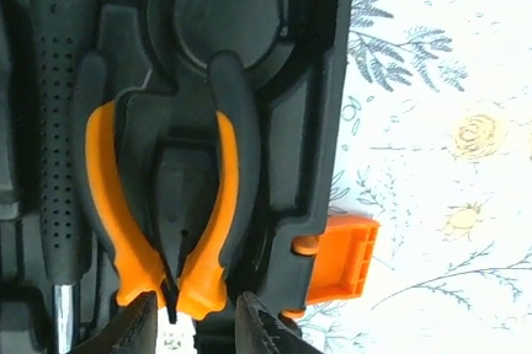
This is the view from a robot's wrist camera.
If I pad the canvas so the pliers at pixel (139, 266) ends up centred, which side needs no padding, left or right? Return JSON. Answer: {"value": "right"}
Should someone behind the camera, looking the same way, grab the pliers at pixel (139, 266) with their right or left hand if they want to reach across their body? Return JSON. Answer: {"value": "right"}
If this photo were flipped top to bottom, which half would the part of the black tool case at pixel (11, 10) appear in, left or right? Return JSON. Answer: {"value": "left"}
